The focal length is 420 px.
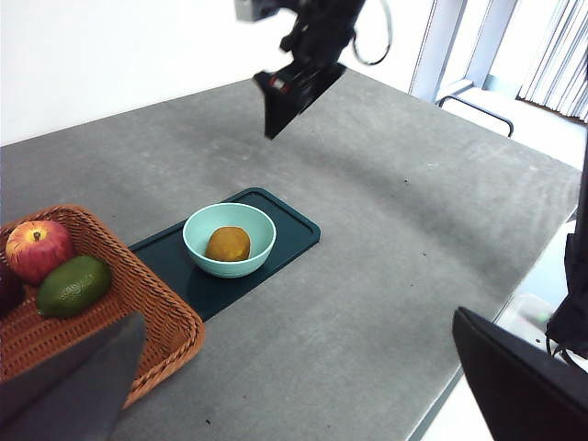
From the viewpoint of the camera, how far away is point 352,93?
1.09 m

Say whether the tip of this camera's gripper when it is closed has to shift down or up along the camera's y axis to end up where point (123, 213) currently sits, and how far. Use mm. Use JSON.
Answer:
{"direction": "up", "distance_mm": 42}

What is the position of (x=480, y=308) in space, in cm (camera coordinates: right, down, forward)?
(24.9, 12.0, 58.0)

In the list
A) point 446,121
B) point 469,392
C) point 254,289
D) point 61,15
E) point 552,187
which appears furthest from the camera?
point 446,121

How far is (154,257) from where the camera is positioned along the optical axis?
57.9cm

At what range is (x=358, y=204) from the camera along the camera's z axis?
28.63 inches

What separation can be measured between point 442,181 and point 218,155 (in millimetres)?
436

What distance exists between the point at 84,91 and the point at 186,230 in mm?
434

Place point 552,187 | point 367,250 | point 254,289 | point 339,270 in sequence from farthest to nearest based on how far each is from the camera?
point 552,187 > point 367,250 > point 339,270 > point 254,289

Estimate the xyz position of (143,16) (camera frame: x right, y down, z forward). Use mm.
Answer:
(-300, -393, 801)

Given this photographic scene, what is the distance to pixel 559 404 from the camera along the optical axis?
7.8 centimetres

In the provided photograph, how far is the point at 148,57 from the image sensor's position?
2.796 feet

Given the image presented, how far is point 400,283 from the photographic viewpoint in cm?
59.6

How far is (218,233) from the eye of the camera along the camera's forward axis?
22.08 inches

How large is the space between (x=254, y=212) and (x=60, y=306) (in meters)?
0.26

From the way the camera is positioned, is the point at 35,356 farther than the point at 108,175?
No

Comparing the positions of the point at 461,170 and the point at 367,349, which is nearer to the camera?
the point at 367,349

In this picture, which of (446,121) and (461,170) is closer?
(461,170)

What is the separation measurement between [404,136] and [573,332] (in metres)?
0.55

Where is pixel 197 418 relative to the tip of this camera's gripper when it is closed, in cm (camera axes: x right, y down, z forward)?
(-10.6, 16.9, 29.9)

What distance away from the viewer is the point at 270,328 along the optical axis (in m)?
0.51

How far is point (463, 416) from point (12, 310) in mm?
518

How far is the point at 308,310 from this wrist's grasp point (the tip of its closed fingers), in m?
0.43

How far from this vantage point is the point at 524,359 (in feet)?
0.29

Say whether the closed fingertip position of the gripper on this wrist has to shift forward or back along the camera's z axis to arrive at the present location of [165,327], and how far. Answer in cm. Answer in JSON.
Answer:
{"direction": "forward", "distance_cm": 33.3}

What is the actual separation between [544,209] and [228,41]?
0.77 metres

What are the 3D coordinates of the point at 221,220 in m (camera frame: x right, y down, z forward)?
(-0.115, -0.002, 0.605)
